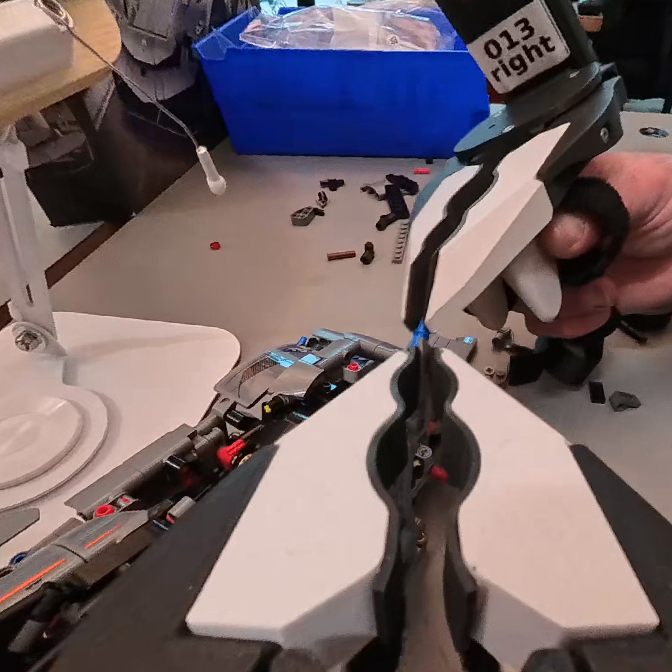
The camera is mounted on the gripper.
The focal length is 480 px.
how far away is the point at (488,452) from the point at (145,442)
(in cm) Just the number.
24.0

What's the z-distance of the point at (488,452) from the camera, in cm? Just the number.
8.7

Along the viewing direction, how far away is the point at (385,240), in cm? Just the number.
43.9

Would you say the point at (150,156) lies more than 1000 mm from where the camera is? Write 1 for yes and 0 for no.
0

